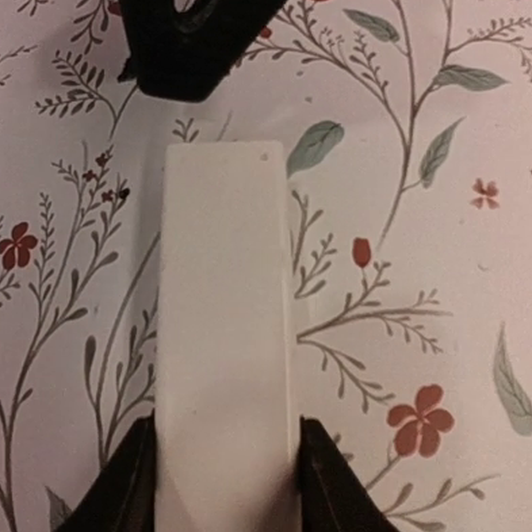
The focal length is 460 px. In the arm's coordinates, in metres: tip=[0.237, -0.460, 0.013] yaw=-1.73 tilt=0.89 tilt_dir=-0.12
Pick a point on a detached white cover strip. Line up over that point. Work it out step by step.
Detached white cover strip: at (226, 420)
Going straight down, the gripper lands at: (227, 437)
Error right in the image ~ 0.001 m
Error up in the image ~ 0.004 m
Image right, in the arm's axes = (cos(yaw), sin(yaw)) = (cos(-1.73), sin(-1.73)) = (-0.159, -0.987)
Image up, in the arm's axes = (-sin(yaw), cos(yaw)) = (0.987, -0.159)
Move = error right * image right + error up * image up = 0.001 * (-0.159, -0.987) + 0.004 * (0.987, -0.159) = (0.004, -0.002) m
Goal = tip + move = (0.237, -0.460) + (0.004, -0.002) = (0.241, -0.462) m
Distance to move = sqrt(0.004**2 + (-0.002)**2) = 0.004 m
Lined up before moving (within 0.02 m)? 0.004 < 0.02, so yes
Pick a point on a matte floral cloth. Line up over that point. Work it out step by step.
Matte floral cloth: at (450, 84)
Going straight down, the gripper lands at: (227, 437)
Error right in the image ~ 0.077 m
Error up in the image ~ 0.105 m
Image right, in the arm's axes = (cos(yaw), sin(yaw)) = (cos(-1.73), sin(-1.73)) = (-0.159, -0.987)
Image up, in the arm's axes = (-sin(yaw), cos(yaw)) = (0.987, -0.159)
Move = error right * image right + error up * image up = 0.077 * (-0.159, -0.987) + 0.105 * (0.987, -0.159) = (0.091, -0.093) m
Goal = tip + move = (0.237, -0.460) + (0.091, -0.093) = (0.328, -0.553) m
Distance to move = sqrt(0.091**2 + (-0.093)**2) = 0.130 m
Lined up before moving (within 0.02 m)? 0.130 >= 0.02, so no
